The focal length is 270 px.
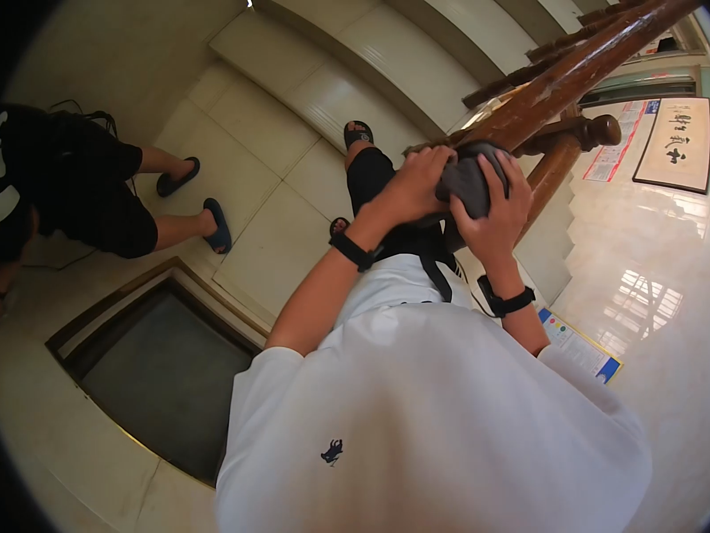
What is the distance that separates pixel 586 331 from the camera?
128.2cm

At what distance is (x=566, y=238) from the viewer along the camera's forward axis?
1448 millimetres

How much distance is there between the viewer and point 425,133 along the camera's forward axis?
3.017 feet

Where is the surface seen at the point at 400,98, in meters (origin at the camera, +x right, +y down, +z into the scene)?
(0.160, -0.642, 0.892)

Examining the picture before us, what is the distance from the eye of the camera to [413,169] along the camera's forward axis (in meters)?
0.367

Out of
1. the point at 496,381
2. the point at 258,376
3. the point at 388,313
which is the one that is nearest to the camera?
the point at 496,381

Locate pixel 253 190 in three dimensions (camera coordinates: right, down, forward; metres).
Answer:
(-0.498, -0.364, 1.224)

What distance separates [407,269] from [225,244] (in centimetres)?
110.9

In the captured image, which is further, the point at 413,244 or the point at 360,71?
the point at 360,71

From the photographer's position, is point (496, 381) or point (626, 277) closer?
point (496, 381)

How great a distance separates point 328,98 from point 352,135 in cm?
22.6

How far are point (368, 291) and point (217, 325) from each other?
107.8cm

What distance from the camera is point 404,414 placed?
218 mm

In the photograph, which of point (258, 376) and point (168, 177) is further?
point (168, 177)

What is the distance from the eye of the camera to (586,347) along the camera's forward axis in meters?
1.041

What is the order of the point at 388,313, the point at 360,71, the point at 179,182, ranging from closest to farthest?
the point at 388,313 → the point at 360,71 → the point at 179,182

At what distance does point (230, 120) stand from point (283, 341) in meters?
1.248

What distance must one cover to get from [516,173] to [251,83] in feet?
4.406

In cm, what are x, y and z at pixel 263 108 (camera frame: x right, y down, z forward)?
(-46.2, -76.7, 112.2)

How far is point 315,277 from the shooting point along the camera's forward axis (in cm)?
36.8

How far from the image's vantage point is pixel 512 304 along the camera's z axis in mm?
353

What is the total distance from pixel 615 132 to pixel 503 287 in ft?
1.911

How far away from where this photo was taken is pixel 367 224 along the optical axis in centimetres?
37.4
